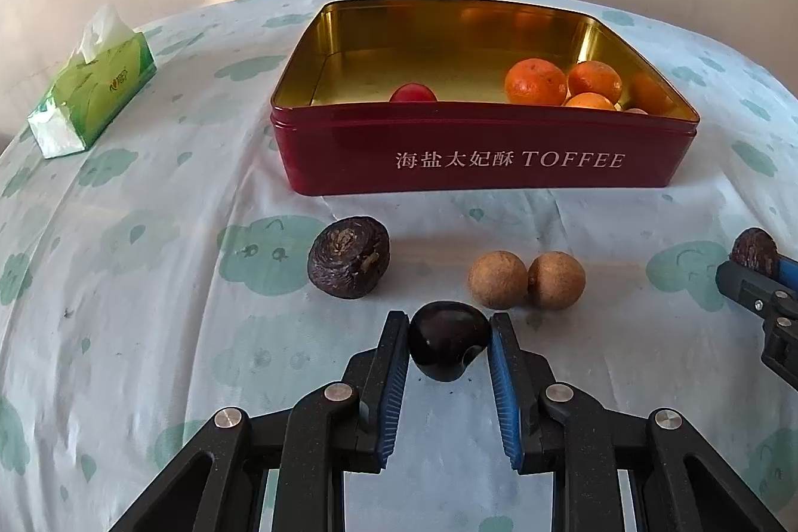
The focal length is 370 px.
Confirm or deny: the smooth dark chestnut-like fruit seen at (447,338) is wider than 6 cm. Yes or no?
no

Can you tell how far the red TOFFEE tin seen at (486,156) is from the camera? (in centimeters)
Maybe 17.3 cm.

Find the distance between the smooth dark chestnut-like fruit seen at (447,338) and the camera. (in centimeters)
Depth: 10.9 cm.

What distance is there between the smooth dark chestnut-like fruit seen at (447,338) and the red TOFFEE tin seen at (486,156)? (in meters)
Straight line: 0.095 m.

